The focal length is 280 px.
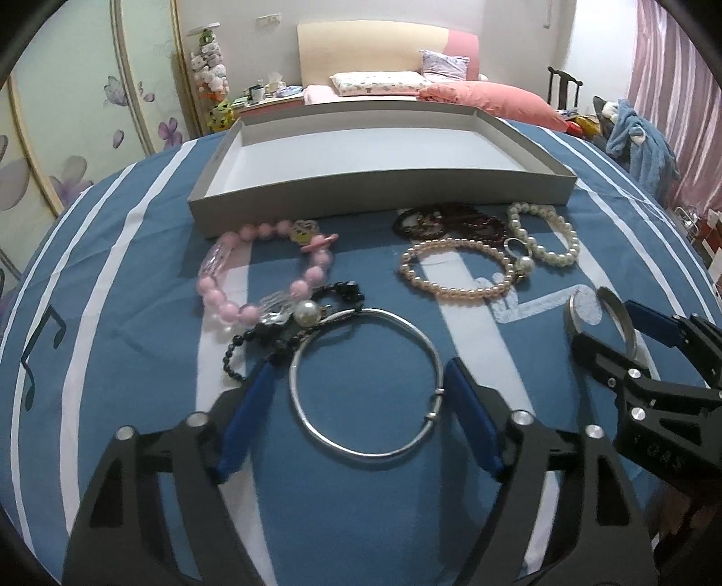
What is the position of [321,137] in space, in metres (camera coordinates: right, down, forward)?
(-0.044, -0.179, 0.279)

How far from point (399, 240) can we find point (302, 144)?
18.7 centimetres

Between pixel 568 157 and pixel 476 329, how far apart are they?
39.8cm

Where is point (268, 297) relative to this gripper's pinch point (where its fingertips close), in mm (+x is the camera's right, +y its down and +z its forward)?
(-48, -33, 10)

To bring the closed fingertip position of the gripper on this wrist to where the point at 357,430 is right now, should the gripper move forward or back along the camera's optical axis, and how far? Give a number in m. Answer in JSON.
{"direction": "back", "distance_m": 0.025}

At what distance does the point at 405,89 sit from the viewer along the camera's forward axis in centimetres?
141.5

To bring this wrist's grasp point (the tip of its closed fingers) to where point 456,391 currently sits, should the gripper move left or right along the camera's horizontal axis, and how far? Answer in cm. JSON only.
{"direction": "right", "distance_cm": 3.8}

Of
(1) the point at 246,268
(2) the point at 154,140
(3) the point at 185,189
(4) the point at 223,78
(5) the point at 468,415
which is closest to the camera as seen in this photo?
(5) the point at 468,415

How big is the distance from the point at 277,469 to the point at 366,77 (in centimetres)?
203.1

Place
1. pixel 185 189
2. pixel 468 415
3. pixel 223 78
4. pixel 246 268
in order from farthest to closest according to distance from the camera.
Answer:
pixel 223 78 → pixel 185 189 → pixel 246 268 → pixel 468 415

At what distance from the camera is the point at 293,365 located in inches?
4.76

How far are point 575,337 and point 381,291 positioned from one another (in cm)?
11.4

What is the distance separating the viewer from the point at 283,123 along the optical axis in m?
0.28

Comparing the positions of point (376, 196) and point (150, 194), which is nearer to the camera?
point (376, 196)

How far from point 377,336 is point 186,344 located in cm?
10.2

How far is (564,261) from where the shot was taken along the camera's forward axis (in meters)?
0.16

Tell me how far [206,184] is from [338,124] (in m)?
0.19

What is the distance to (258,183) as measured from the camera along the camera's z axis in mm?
218

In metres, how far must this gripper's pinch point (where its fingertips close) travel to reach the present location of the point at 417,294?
0.05

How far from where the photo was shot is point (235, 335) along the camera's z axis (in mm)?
126

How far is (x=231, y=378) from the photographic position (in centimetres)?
11.8

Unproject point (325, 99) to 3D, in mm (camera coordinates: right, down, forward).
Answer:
(-209, -1170, 1364)

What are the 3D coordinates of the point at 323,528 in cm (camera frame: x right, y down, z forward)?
(-1.4, 9.2, 7.9)

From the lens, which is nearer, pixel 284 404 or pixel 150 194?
pixel 284 404

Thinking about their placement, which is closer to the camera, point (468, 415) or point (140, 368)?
point (468, 415)

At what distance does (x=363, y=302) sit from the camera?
0.14 m

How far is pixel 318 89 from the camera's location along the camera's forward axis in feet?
4.97
